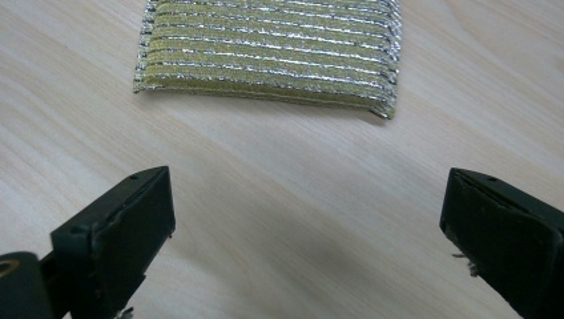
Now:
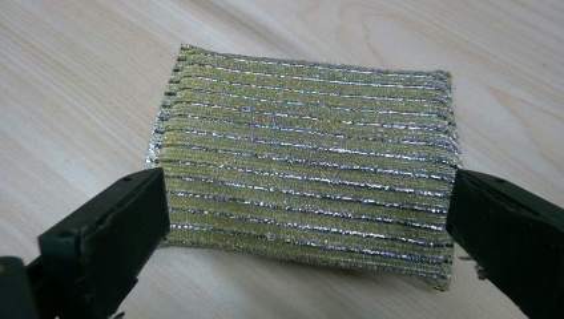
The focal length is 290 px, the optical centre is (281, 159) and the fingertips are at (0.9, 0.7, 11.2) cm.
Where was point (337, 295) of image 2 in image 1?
[306, 130]
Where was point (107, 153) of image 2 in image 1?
[104, 26]
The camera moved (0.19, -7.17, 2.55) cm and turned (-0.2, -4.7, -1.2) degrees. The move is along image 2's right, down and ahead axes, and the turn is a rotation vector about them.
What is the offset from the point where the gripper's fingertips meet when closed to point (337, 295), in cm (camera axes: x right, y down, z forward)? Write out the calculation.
In image 1: (306, 130)
Lens distortion: small
Without the rotation = (306, 130) rotated by (0.2, 4.7, 1.2) degrees = (331, 129)
Parallax in y = 129 − 295 = -166 px
Pixels from centre = 129 − 159 = -30 px
Depth = (focal length × move down − pixels from centre × move ahead) / parallax = (290 × (-7.17) − (-30) × 2.55) / (-166) = (-2079.3 − (-76.5)) / (-166) = -2002.8 / (-166) = 12.1 cm
Right of the camera = (x − centre x) × depth / focal length = (337 − 281) × 12.1 / 290 = 2.3 cm
Down from the camera = (y − centre y) × depth / focal length = (295 − 159) × 12.1 / 290 = 5.7 cm
Offset = (right, down, depth) − fingertips = (2.3, 5.7, 12.1) − (0.9, 0.7, 11.2) = (1.4, 5.0, 0.9) cm
Between the fingers? no
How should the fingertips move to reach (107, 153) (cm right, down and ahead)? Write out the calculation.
In image 1: (104, 26)
Lens distortion: small
Without the rotation = (104, 26) rotated by (0.2, 4.7, 1.2) degrees = (138, 27)
Parallax in y = 27 − 153 = -126 px
Pixels from centre = 27 − 159 = -132 px
Depth = (focal length × move down − pixels from centre × move ahead) / parallax = (290 × (-7.17) − (-132) × 2.55) / (-126) = (-2079.3 − (-336.6)) / (-126) = -1742.7 / (-126) = 13.8 cm
Right of the camera = (x − centre x) × depth / focal length = (107 − 281) × 13.8 / 290 = -8.3 cm
Down from the camera = (y − centre y) × depth / focal length = (153 − 159) × 13.8 / 290 = -0.3 cm
Offset = (right, down, depth) − fingertips = (-8.3, -0.3, 13.8) − (0.9, 0.7, 11.2) = (-9.2, -1.0, 2.6) cm
Between the fingers? no
